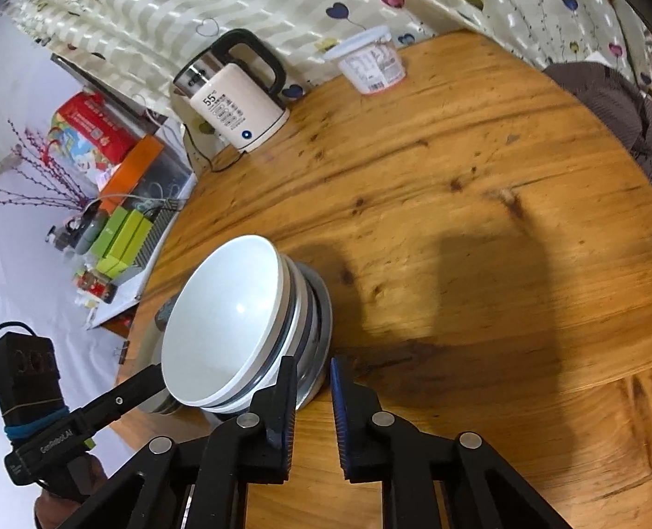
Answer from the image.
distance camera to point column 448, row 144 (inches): 9
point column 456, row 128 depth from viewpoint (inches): 9
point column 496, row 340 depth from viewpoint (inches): 5
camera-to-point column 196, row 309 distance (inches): 7
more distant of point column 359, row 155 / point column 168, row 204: point column 168, row 204
